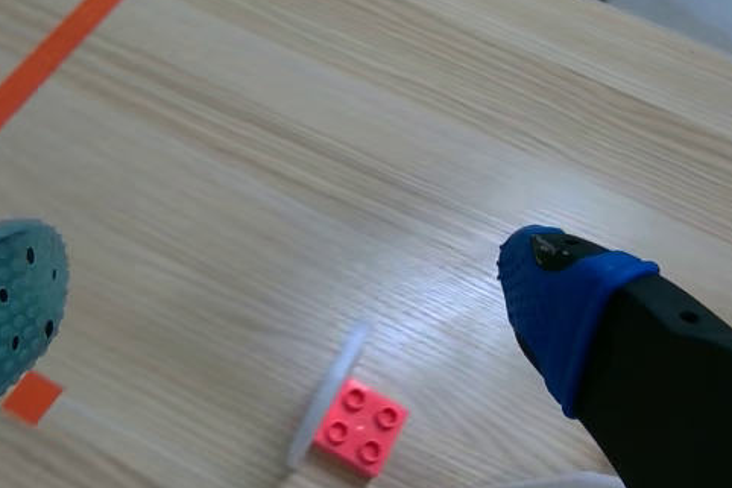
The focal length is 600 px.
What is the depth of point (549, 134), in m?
0.367
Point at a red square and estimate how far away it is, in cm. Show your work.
Pixel: (362, 424)
Edge pixels: (344, 460), (379, 394)
Size in pixels = sqrt((379 - 344)**2 + (460 - 394)**2) = 75 px
Actual size ~ 3.2 cm
Distance from the camera = focal length * actual size / size in pixels = 600 * 3.2 / 75 = 25.6 cm
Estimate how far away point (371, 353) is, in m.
0.295
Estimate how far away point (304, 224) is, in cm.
32.2
